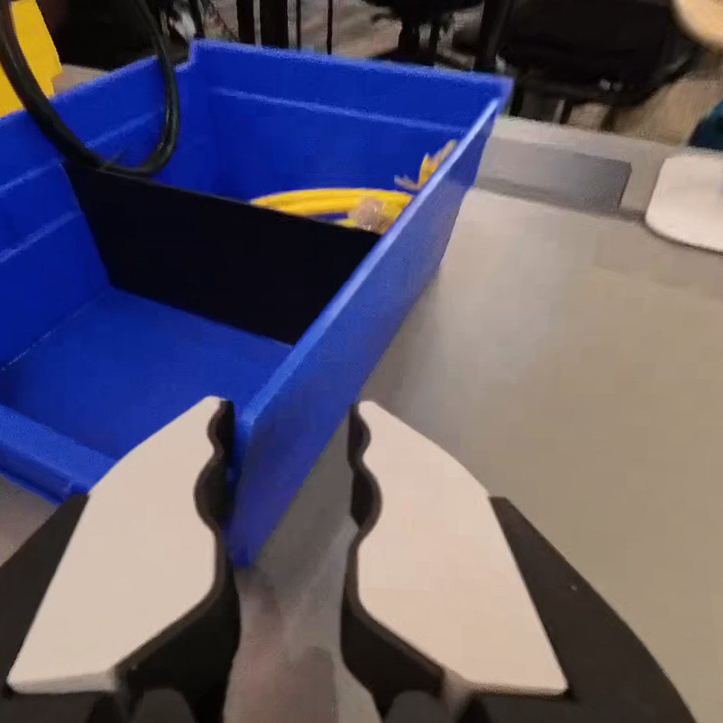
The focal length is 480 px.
1. If I'm looking through this camera, how far away is the spot at pixel x=567, y=693? Tell me briefly.
The spot at pixel x=567, y=693 sits 2.3 in from the camera.
2. If I'm looking through this camera, how far away is the spot at pixel x=659, y=415? Tell me briefly.
The spot at pixel x=659, y=415 sits 10.7 in from the camera.
3. If I'm looking through this camera, how far away is the spot at pixel x=644, y=389? Tell me briefly.
The spot at pixel x=644, y=389 sits 11.2 in from the camera.
